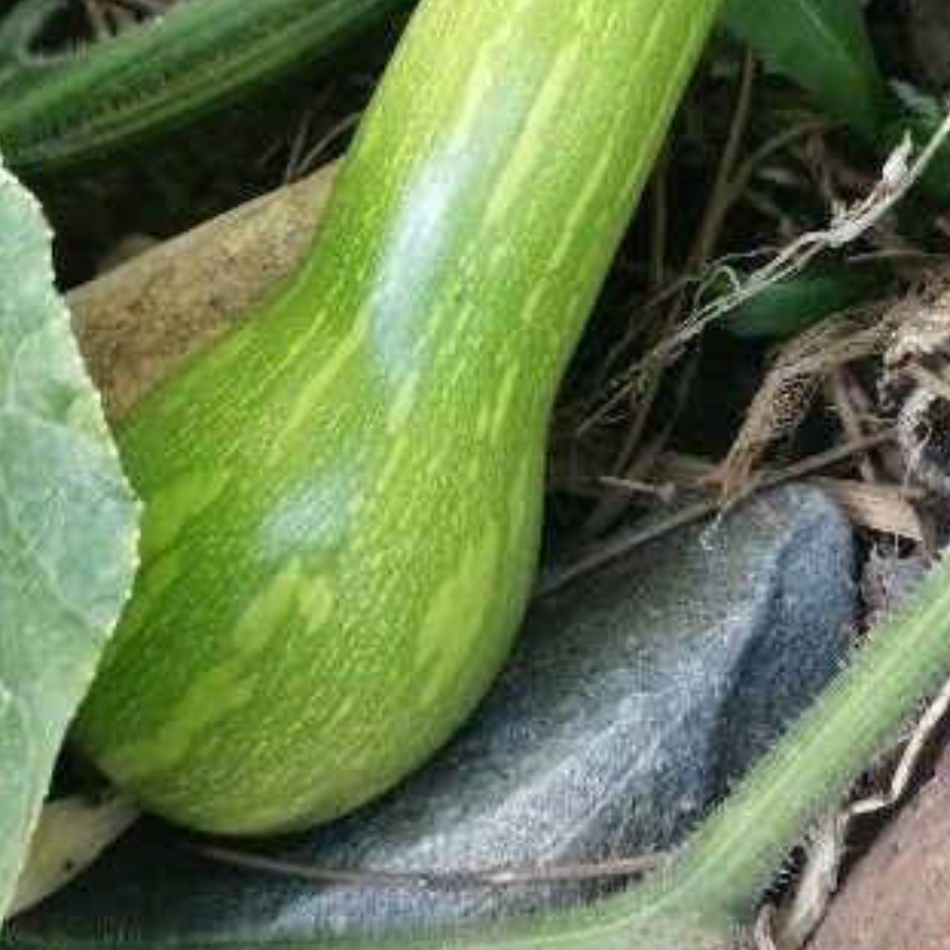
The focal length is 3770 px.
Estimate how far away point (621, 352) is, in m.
0.686
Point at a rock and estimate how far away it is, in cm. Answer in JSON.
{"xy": [542, 743], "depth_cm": 62.8}
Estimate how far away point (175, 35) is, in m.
0.667
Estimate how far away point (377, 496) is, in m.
0.601
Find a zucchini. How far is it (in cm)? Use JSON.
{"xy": [462, 245], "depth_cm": 60.8}
